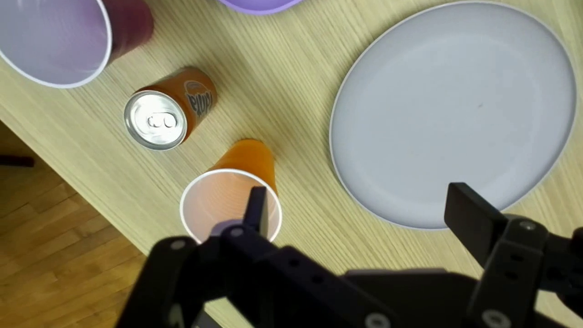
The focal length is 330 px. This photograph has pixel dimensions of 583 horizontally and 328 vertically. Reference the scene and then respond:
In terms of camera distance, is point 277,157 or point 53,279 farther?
point 53,279

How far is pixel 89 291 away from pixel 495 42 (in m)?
1.760

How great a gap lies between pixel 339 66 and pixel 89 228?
1.377 meters

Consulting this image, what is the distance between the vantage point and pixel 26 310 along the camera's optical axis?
1549 millimetres

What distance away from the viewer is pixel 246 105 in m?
0.379

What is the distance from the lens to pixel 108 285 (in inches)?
58.09

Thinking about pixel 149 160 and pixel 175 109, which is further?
pixel 149 160

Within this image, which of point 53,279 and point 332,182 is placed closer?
point 332,182

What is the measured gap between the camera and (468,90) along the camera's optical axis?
0.361 meters

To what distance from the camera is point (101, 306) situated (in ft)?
5.015

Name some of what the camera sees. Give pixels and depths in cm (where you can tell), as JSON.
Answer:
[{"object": "burgundy cup", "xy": [132, 27], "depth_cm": 28.8}, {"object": "orange cup", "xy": [253, 157], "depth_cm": 33.0}, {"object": "round grey plate", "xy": [446, 109], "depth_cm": 37.0}, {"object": "lilac tray", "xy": [259, 5]}, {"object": "orange Fanta can", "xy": [156, 119], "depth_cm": 28.1}]

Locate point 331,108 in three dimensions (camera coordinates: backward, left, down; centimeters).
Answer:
(-37.7, -4.2, -5.9)

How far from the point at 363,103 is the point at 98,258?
146.7 cm

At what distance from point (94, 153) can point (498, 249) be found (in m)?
0.439

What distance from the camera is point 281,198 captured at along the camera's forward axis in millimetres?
428

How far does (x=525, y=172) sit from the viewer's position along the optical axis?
395 mm

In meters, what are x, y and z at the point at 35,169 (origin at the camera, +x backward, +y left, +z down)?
(-1.240, 0.965, 0.036)

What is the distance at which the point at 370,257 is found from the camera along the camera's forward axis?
46.3 centimetres
